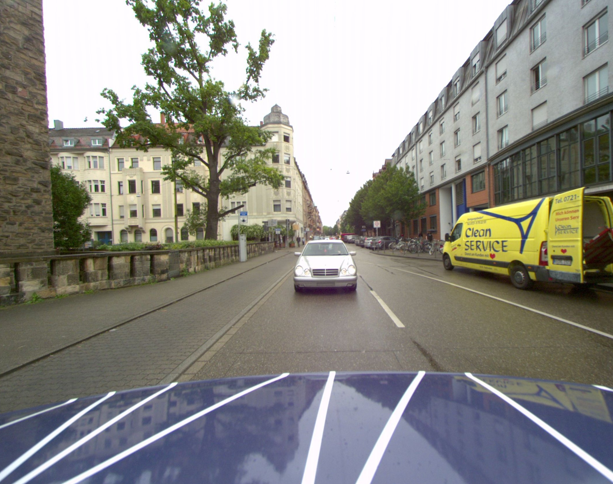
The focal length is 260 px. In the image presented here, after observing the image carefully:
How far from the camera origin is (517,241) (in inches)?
265

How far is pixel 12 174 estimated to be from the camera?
363 inches

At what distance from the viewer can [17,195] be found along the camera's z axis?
9.30 metres

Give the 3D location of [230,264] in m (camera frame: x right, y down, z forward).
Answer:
(-4.31, 1.28, 16.04)

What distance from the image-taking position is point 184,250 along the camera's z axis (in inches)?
487

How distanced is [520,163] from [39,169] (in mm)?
26334

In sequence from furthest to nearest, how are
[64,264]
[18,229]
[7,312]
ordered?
[18,229], [64,264], [7,312]

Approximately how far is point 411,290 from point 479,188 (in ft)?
73.2

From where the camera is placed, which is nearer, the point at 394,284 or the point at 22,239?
the point at 394,284

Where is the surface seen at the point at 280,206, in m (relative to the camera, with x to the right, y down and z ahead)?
(-3.60, -5.47, 40.60)

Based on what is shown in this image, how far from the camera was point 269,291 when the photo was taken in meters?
8.36

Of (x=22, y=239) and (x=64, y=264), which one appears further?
(x=22, y=239)

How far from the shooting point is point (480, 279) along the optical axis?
9.23m

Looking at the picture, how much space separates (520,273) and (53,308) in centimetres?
1187

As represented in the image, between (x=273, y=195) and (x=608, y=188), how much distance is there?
35070 millimetres

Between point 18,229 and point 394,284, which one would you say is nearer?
point 394,284

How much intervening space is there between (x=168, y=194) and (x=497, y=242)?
44245 millimetres

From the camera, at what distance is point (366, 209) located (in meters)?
47.9

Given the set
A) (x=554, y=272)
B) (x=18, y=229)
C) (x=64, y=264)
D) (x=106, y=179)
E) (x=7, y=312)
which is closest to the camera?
(x=554, y=272)

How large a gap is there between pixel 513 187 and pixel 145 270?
72.6 ft

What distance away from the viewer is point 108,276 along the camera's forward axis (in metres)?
8.43

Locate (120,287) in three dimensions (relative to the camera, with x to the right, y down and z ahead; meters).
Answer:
(-5.51, 1.37, 8.62)

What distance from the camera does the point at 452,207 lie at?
30.9 m
